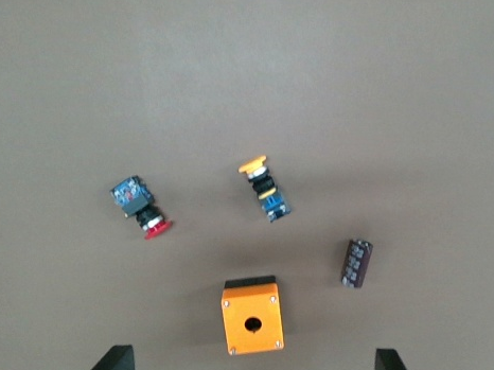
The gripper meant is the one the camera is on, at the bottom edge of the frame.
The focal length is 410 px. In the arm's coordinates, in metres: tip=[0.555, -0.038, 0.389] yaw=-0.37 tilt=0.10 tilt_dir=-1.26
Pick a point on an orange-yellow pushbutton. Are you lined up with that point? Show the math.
Orange-yellow pushbutton: pixel (251, 305)
Going straight down, the gripper lands at: (256, 198)
Error right in the image ~ -0.009 m
Error up in the image ~ -0.127 m
Image right, in the arm's axes = (cos(yaw), sin(yaw)) = (cos(-0.37), sin(-0.37)) = (0.932, -0.362)
Image up, in the arm's axes = (-sin(yaw), cos(yaw)) = (0.362, 0.932)
Move = error right * image right + error up * image up = -0.009 * (0.932, -0.362) + (-0.127) * (0.362, 0.932) = (-0.054, -0.115) m
Goal = tip + move = (0.555, -0.038) + (-0.054, -0.115) = (0.501, -0.153) m
Length of the move = sqrt((-0.054)**2 + (-0.115)**2) = 0.127 m
Lined up (within 0.02 m)? 0.127 >= 0.02, so no
